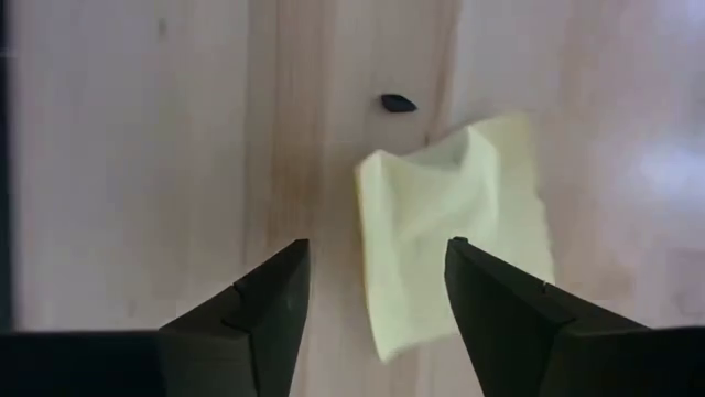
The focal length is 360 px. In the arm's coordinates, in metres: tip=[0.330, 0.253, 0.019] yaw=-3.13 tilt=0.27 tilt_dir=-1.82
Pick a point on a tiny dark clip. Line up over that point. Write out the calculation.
Tiny dark clip: pixel (399, 104)
Spot straight below the gripper: (378, 245)
Gap right in the picture ≈ 0.009 m
Gap up in the picture ≈ 0.048 m
Picture right, in the arm's axes = (cos(yaw), sin(yaw)) = (cos(-3.13), sin(-3.13)) = (-1.000, -0.012)
Picture up, in the arm's axes = (-sin(yaw), cos(yaw)) = (0.012, -1.000)
Move = gap right * picture right + gap up * picture up = 0.009 * (-1.000, -0.012) + 0.048 * (0.012, -1.000) = (-0.008, -0.048) m
New position = tip + move = (0.330, 0.253) + (-0.008, -0.048) = (0.322, 0.205) m
Distance to move = sqrt((-0.008)^2 + (-0.048)^2) = 0.049 m
Lined up before the move (within 0.02 m)? 0.049 >= 0.02, so no
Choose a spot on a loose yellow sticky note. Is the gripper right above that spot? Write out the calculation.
Loose yellow sticky note: pixel (424, 248)
Spot straight below the gripper: (378, 245)
Gap right in the picture ≈ 0.018 m
Gap up in the picture ≈ -0.003 m
Picture right, in the arm's axes = (cos(yaw), sin(yaw)) = (cos(-3.13), sin(-3.13)) = (-1.000, -0.012)
Picture up, in the arm's axes = (-sin(yaw), cos(yaw)) = (0.012, -1.000)
Move = gap right * picture right + gap up * picture up = 0.018 * (-1.000, -0.012) + (-0.003) * (0.012, -1.000) = (-0.018, 0.003) m
New position = tip + move = (0.330, 0.253) + (-0.018, 0.003) = (0.312, 0.256) m
Distance to move = sqrt((-0.018)^2 + 0.003^2) = 0.018 m
Lined up (within 0.02 m)? 0.018 < 0.02, so yes
